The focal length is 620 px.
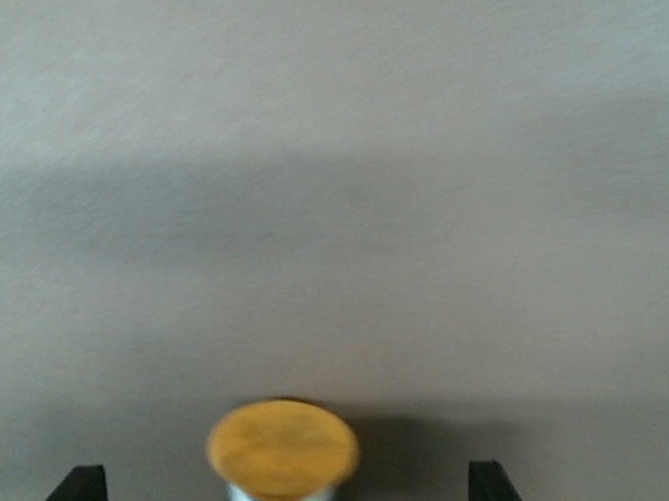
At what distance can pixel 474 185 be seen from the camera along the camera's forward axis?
6.18 inches

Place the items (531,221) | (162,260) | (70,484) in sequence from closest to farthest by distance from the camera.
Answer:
(70,484) < (531,221) < (162,260)

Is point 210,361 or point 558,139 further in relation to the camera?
point 210,361

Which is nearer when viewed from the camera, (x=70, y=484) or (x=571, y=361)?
(x=70, y=484)

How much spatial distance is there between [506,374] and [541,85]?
0.075 metres

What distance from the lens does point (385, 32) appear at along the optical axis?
154 mm

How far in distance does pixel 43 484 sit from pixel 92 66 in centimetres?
13.6

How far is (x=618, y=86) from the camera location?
0.480ft

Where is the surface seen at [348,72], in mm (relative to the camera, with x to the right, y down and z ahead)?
(4, -46, 157)

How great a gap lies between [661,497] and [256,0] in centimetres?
16.9

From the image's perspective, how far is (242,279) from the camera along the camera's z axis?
174 millimetres

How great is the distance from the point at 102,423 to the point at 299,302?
7.8 cm

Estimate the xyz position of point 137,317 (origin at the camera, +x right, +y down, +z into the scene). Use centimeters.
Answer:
(-5.9, 2.0, 18.3)

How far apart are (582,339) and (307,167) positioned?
0.085 metres

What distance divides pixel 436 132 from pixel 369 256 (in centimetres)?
3.7

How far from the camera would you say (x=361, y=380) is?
0.568 ft

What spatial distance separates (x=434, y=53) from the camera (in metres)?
0.153

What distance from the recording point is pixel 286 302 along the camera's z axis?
0.568 feet

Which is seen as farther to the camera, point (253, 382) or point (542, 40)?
point (253, 382)

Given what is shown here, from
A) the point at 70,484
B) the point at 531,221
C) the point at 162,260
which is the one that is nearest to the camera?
the point at 70,484

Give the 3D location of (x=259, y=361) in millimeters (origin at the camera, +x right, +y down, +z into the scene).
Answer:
(-22, 32, 178)

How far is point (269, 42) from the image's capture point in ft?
0.524

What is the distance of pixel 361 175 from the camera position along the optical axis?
0.162m
